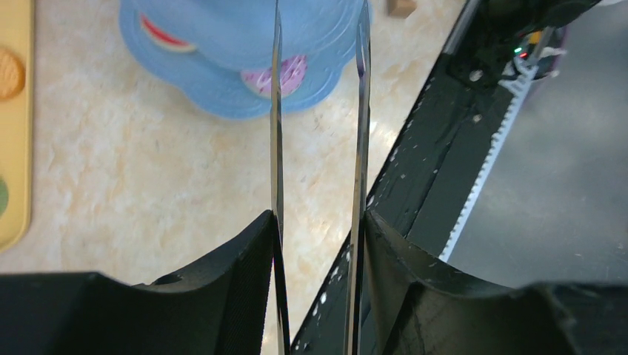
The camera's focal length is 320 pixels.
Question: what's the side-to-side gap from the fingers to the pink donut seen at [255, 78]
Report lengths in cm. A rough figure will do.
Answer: My estimate is 6 cm left.

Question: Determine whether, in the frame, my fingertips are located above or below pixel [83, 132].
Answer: In the frame, the fingertips are below pixel [83, 132].

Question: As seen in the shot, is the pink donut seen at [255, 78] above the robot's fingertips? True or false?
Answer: True.

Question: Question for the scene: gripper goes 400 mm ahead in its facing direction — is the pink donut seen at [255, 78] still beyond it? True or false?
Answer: false

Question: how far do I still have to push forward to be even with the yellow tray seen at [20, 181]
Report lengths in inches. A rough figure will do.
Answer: About 4 in, forward only.

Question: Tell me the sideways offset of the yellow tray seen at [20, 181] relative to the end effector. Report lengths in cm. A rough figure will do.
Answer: It's 29 cm left.

